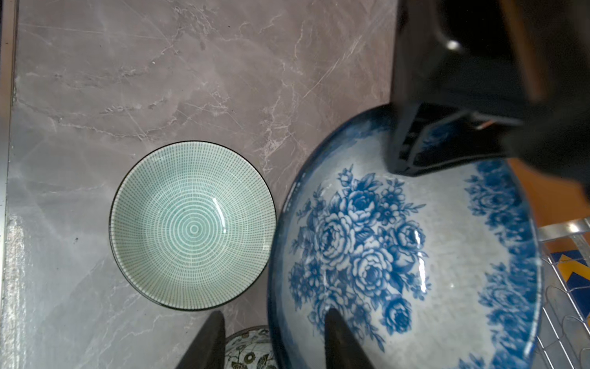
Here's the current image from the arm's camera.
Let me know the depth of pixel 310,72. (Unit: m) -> It's roughly 0.382 m from the lens.
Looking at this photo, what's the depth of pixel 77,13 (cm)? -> Close to 25.5 cm.
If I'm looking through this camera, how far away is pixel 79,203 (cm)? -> About 20.2 cm.
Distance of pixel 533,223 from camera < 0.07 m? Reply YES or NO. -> NO
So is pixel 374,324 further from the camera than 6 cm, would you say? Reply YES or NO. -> YES
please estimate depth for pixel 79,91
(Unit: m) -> It's roughly 0.230 m from the lens.
